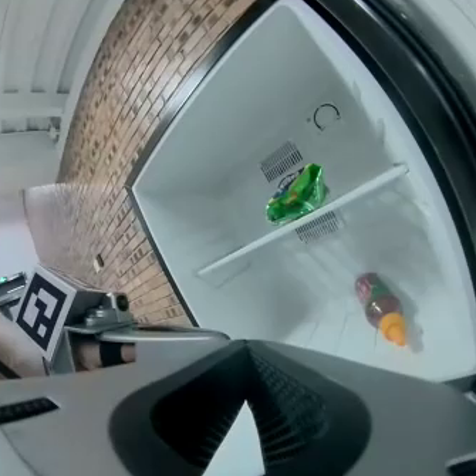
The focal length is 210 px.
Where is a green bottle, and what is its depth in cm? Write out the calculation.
Location: (294, 193)
Endpoints: (274, 224), (323, 175)
Span in the image = √((323 - 274)² + (224 - 175)²) = 69 px
True span ≈ 8.7 cm
Depth = focal length × true span / span in the image = 210 × 8.7 / 69 = 26.5 cm
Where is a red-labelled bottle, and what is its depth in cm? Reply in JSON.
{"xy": [380, 306], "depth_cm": 26.0}
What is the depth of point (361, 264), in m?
0.365
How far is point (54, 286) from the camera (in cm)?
12.6
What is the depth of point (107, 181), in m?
1.097
